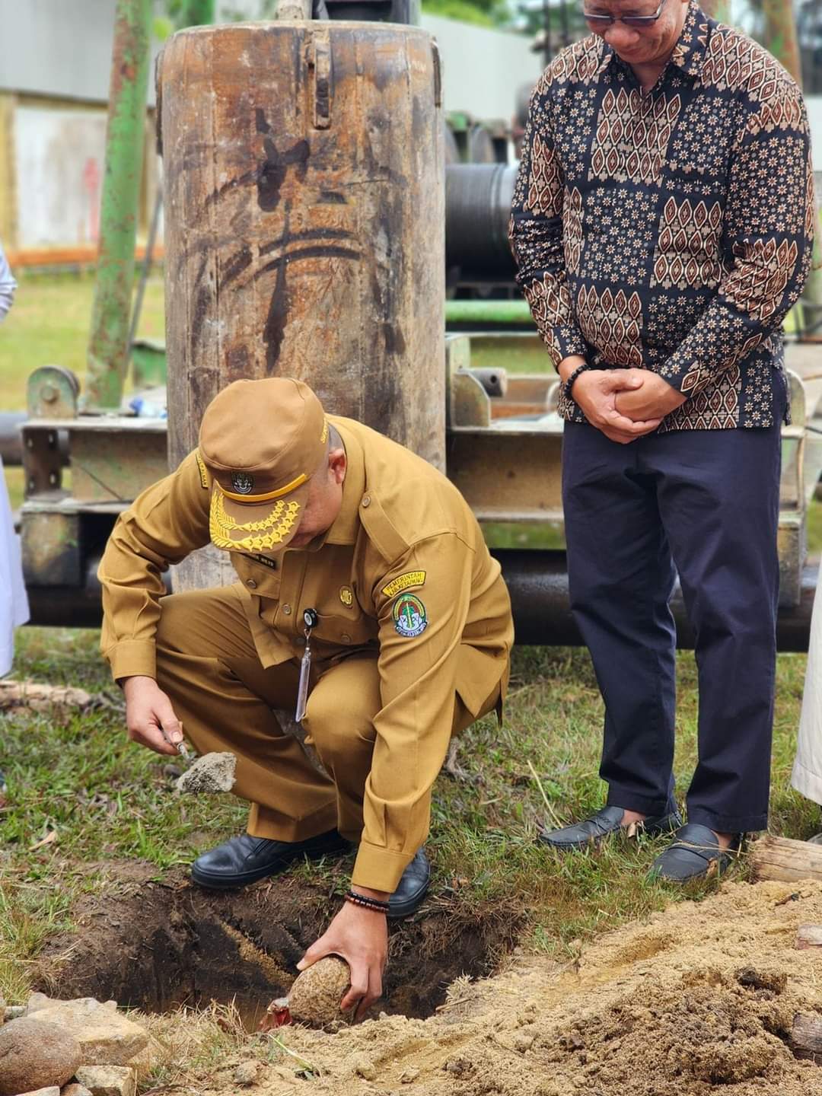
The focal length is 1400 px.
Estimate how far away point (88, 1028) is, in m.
2.781
